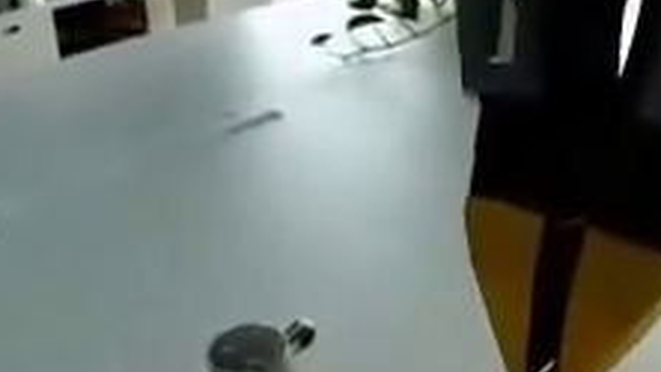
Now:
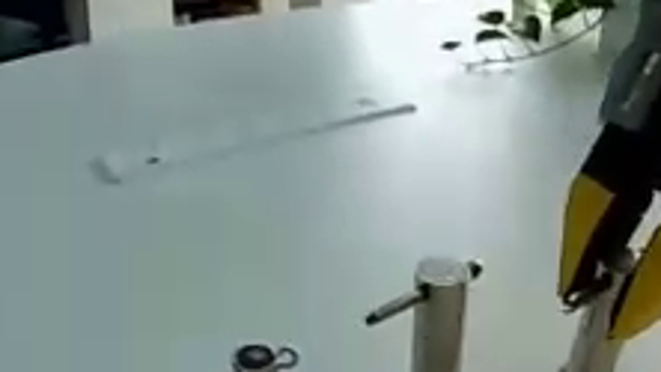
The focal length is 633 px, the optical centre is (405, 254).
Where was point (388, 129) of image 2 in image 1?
[257, 140]
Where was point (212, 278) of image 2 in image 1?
[30, 361]
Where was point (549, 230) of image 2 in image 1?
[446, 234]
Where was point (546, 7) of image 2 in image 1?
out of view
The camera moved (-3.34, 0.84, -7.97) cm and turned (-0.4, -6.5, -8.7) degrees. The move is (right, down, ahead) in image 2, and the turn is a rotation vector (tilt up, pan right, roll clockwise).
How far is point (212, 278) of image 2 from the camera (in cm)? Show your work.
Same point in image 1: (30, 361)
Lens distortion: too large to triangulate
Estimated depth ≈ 32.7 cm
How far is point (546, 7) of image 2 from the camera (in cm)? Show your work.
Same point in image 1: out of view, so can't triangulate
Estimated depth ≈ 77.3 cm
